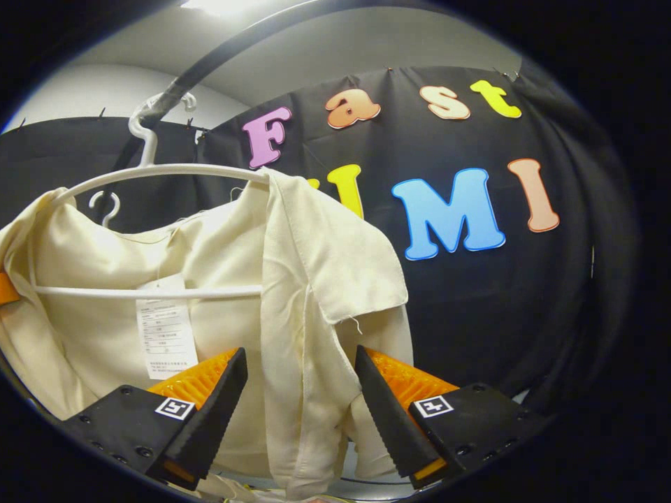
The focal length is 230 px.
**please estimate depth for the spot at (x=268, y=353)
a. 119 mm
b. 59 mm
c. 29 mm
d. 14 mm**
a.

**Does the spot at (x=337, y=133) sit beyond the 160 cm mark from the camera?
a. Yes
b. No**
b.

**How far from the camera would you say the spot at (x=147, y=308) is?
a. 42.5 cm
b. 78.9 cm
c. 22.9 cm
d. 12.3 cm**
d.

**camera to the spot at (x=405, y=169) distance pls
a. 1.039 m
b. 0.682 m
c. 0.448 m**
b.

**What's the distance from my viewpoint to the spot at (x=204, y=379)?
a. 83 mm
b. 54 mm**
a.

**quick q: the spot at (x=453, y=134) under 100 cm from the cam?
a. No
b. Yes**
b.

